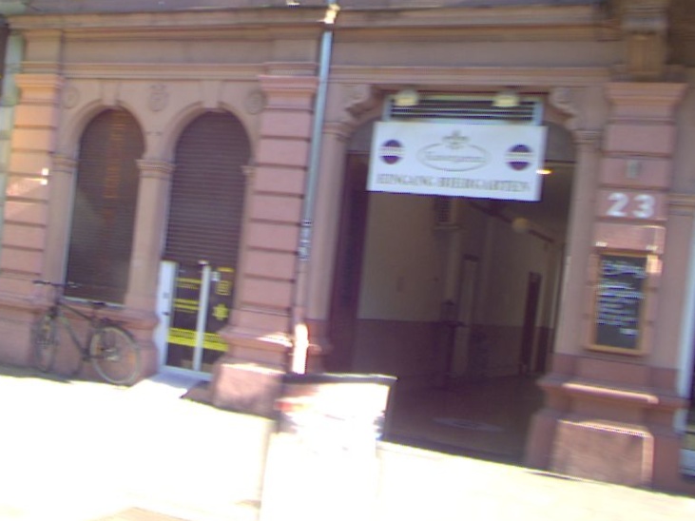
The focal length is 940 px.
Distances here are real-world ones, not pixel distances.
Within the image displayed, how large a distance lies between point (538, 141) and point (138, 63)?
4850 millimetres

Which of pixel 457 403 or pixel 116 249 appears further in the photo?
pixel 457 403

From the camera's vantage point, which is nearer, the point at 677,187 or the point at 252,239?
the point at 677,187

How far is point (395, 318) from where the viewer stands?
1447 cm

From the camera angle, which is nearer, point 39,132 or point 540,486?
point 540,486

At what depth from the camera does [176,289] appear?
37.4 ft

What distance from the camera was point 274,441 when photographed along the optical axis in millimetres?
8851

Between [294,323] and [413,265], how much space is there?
4.84m

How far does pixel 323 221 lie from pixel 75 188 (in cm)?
363

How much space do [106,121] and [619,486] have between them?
7368mm

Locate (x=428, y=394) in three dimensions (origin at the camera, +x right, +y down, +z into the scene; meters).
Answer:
(1.24, 2.04, 14.96)

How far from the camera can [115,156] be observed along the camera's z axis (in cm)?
1182

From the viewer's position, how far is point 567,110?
9.95 m

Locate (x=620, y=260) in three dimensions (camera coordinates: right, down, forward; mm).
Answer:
(2552, 12, 9202)

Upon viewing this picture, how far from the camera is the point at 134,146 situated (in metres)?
11.7

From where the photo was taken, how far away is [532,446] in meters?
9.41

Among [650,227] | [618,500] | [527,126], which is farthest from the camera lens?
[527,126]

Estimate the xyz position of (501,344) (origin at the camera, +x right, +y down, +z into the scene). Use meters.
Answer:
(3.30, 1.78, 20.88)

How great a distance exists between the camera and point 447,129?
34.0ft

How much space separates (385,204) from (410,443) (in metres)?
4.67

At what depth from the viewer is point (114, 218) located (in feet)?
38.5

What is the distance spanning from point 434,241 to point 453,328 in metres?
1.71

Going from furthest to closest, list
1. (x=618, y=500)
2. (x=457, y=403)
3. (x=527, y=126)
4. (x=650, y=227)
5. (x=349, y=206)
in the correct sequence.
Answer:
(x=457, y=403) → (x=349, y=206) → (x=527, y=126) → (x=650, y=227) → (x=618, y=500)
